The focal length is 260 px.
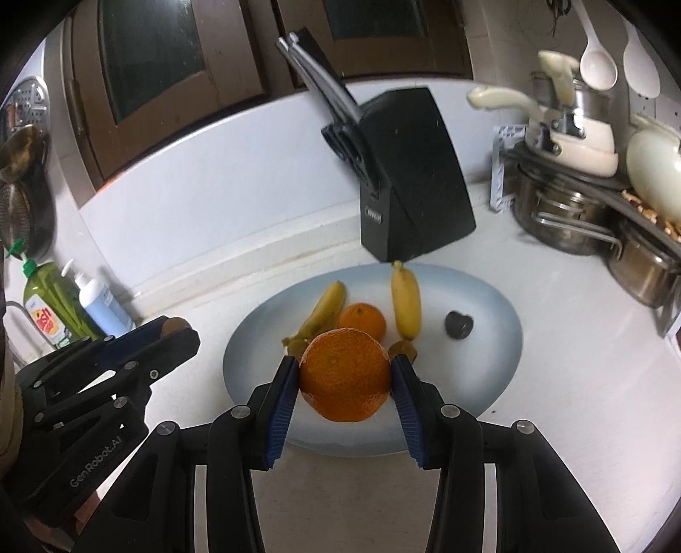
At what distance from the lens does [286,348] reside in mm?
277

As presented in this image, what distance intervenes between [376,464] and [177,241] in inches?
16.16

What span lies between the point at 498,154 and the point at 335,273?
1.101ft

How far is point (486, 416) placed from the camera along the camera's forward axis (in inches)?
6.97

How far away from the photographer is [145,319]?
39.6cm

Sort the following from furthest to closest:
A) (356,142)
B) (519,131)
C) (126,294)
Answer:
(126,294) > (519,131) > (356,142)

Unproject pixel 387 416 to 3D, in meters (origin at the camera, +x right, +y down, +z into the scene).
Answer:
(0.039, 0.118, 0.196)

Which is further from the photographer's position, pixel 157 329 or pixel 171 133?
pixel 171 133

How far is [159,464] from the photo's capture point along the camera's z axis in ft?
0.149

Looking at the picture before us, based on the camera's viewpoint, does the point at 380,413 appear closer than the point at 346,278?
Yes

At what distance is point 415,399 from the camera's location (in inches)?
3.23

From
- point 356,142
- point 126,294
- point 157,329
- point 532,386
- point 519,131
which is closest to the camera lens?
point 157,329

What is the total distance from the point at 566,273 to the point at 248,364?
44.0cm

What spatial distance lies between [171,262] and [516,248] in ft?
1.842

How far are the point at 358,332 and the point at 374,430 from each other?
0.392 feet

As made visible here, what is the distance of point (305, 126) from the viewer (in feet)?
1.069

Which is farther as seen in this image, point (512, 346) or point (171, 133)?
point (171, 133)

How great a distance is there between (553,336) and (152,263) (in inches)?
23.18

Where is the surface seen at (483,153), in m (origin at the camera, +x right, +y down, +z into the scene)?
(0.272, -0.241, 0.412)

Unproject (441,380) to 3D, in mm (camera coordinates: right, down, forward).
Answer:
(92, 93, 211)

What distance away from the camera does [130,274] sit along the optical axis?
0.365m

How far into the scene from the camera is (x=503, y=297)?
24.0cm

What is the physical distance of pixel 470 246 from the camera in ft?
1.196
